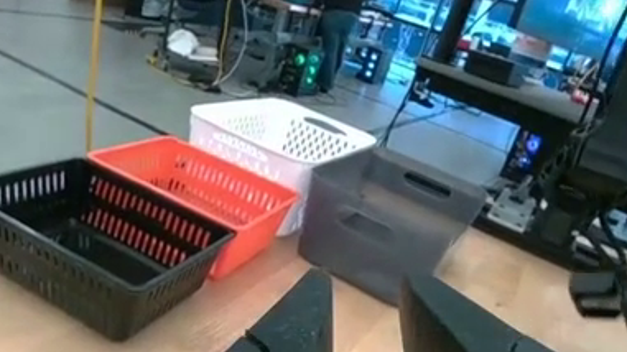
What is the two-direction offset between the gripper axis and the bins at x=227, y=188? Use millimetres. 92 millimetres to the left; 112 millimetres down.
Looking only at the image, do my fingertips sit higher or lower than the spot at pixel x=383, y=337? Higher.
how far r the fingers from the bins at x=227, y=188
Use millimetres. 404 millimetres.
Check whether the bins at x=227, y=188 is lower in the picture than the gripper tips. No.
